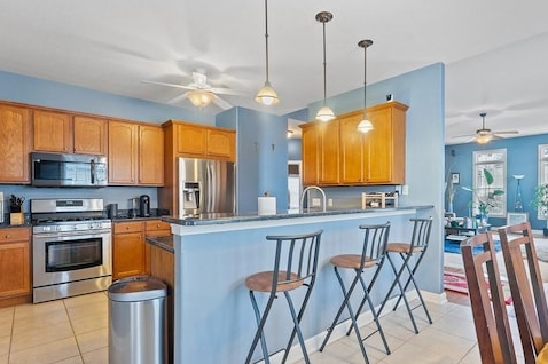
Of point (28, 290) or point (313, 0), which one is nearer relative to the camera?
point (313, 0)

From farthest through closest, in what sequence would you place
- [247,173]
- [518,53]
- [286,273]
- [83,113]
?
[247,173]
[83,113]
[518,53]
[286,273]

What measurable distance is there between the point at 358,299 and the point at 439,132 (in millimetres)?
2144

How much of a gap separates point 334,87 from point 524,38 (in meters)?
2.17

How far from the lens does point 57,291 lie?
3.80 metres

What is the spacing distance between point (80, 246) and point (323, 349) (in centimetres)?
324

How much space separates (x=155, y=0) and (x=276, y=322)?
2.65 m

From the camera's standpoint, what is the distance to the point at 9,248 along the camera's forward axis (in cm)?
361

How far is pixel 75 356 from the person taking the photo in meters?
2.47

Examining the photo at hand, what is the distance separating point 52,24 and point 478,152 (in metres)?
10.7

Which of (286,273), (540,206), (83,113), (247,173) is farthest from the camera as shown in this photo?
(540,206)

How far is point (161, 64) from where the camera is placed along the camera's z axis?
375 cm

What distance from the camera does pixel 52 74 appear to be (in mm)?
4182

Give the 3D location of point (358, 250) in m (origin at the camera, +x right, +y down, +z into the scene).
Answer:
(0.81, 0.65, 2.88)

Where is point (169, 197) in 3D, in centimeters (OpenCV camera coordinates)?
(-159, 25, 488)

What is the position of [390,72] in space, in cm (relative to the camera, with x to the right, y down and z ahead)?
(146, -136, 383)

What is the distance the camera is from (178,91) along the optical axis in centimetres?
472

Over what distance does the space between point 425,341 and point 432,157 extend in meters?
2.05

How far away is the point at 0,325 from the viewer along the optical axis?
3.09 m

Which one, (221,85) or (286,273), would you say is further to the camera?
(221,85)

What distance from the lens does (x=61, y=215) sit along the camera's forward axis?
4.39m

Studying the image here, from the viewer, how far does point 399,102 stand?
3.78 meters
